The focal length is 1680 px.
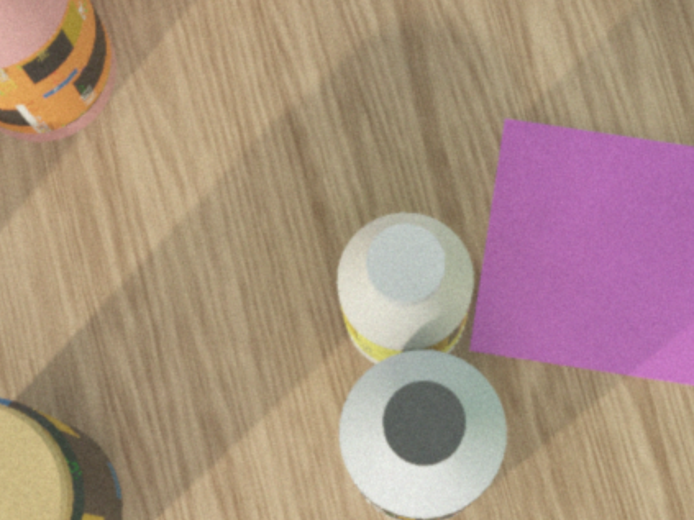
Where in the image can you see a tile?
[606, 253]

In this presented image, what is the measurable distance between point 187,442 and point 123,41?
189 mm

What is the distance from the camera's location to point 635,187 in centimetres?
76.2

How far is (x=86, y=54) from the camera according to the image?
2.365ft

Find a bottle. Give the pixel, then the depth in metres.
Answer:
(404, 286), 0.638 metres

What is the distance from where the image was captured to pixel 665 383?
0.748 metres

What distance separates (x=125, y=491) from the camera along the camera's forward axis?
0.747 meters

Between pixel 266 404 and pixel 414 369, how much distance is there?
5.33 inches

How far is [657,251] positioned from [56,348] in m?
0.274

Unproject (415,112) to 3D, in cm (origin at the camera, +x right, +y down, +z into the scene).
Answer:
(3.2, -6.8, 77.5)

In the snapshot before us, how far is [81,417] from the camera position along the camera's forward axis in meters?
0.754

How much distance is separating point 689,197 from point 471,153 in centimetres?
10.1

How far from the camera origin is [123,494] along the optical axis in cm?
74.7

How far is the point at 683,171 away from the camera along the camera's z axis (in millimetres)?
763

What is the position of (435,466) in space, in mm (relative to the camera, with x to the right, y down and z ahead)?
(32, 76, 615)

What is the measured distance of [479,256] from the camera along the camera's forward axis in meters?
0.761
